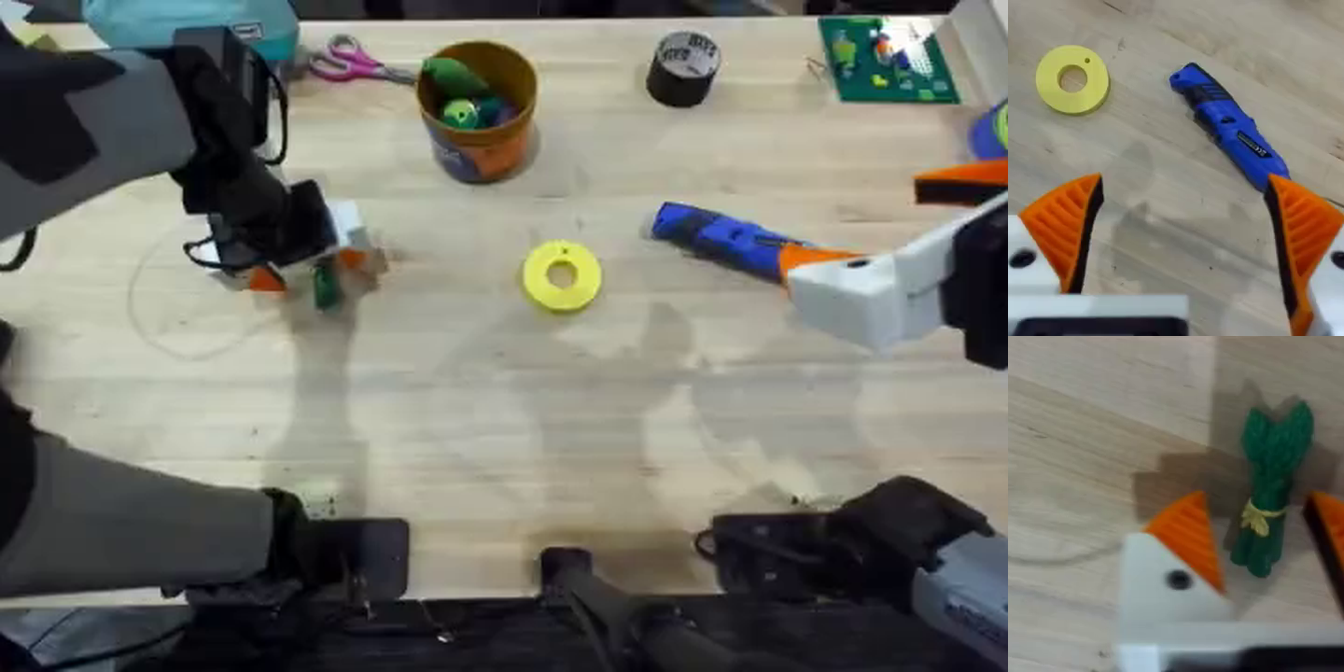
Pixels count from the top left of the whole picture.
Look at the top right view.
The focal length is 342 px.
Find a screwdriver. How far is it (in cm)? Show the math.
Pixel: (1229, 126)
Edges: (1214, 139), (1245, 113)
Size in the image = √((1245 − 1214)² + (139 − 113)²) = 40 px
True size ≈ 5.1 cm
Distance from the camera = focal length × true size ÷ size in the image = 342 × 5.1 ÷ 40 = 43.6 cm
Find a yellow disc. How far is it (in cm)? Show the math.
Pixel: (1073, 79)
Edges: (1036, 79), (1109, 79)
Size in the image = 1109 − 1036 = 73 px
True size ≈ 8.9 cm
Distance from the camera = focal length × true size ÷ size in the image = 342 × 8.9 ÷ 73 = 41.7 cm
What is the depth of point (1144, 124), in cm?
45.0
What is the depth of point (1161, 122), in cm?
45.3
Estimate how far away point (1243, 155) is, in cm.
42.3
